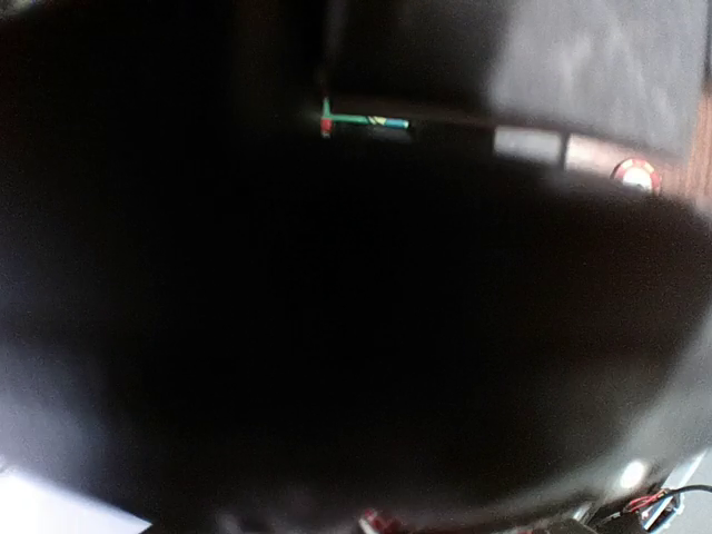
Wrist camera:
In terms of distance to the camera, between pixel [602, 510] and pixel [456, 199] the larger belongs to pixel [602, 510].
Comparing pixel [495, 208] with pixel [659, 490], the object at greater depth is pixel [659, 490].
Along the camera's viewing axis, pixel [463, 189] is 199 millimetres out.
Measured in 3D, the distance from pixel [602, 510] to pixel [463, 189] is 317 millimetres.
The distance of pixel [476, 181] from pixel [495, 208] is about 19 millimetres.
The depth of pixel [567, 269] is 210 millimetres.
